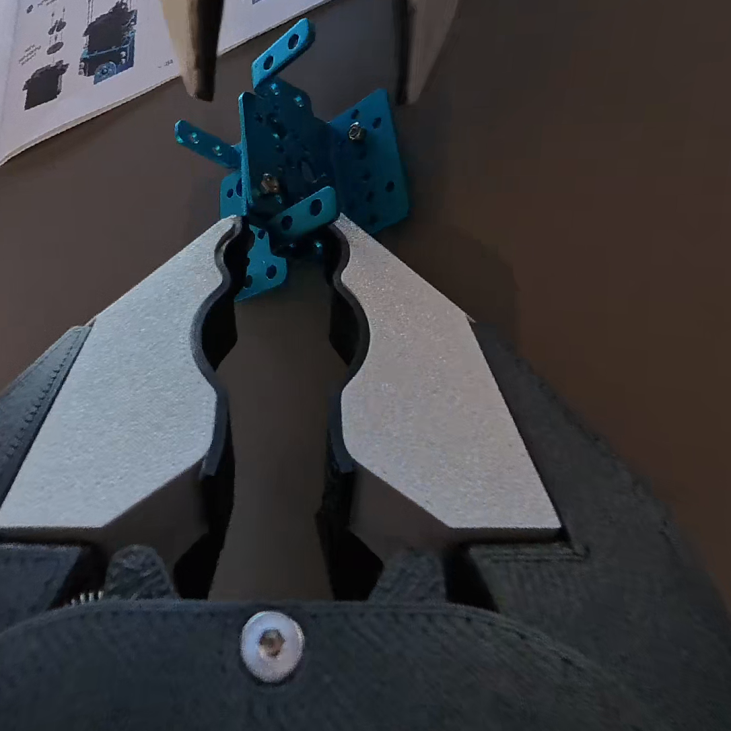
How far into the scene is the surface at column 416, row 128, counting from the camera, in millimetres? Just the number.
156
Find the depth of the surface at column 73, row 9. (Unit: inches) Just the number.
8.9
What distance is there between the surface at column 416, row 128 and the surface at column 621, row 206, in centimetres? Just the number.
6.0
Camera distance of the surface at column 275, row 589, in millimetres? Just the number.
148
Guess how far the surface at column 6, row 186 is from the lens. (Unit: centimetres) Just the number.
22.0
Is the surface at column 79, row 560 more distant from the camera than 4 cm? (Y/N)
Y.
